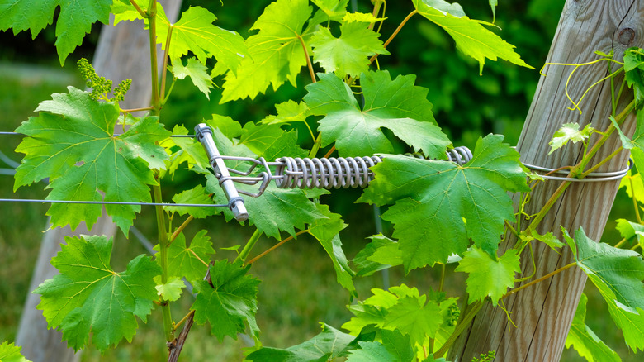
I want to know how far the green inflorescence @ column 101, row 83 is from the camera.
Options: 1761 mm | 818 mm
818 mm
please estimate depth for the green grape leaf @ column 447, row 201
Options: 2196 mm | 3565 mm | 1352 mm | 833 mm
833 mm
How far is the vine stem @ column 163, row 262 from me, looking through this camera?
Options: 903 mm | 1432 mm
903 mm
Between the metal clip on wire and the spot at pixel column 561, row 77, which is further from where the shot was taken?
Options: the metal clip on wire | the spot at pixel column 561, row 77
the spot at pixel column 561, row 77
